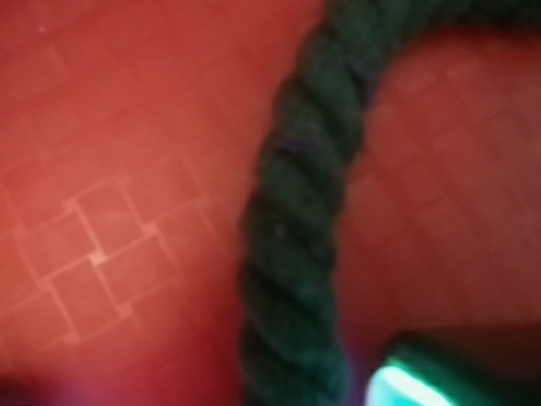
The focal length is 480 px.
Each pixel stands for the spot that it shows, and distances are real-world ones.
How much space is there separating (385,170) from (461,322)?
24 millimetres

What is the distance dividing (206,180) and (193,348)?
2.3 centimetres

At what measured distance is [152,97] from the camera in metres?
0.07

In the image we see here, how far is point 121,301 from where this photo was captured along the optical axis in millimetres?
63

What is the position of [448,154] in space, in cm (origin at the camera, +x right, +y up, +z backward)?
(2.6, 0.7, -7.4)

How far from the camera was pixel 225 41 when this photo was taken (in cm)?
7.2

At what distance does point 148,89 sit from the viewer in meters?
0.07

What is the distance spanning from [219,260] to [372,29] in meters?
0.04

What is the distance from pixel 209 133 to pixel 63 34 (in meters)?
0.03

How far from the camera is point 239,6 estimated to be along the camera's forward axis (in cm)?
7.4

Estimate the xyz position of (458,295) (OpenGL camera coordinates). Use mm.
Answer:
(27, -13, -70)

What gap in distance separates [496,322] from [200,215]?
0.146 ft

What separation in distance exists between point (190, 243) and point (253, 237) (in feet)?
0.04

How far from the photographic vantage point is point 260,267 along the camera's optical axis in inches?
2.33

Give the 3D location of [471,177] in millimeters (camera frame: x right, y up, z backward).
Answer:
(29, 4, -74)

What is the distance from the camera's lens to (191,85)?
7.0 centimetres

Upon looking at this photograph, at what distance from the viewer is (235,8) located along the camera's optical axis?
74mm

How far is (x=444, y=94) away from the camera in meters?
0.08
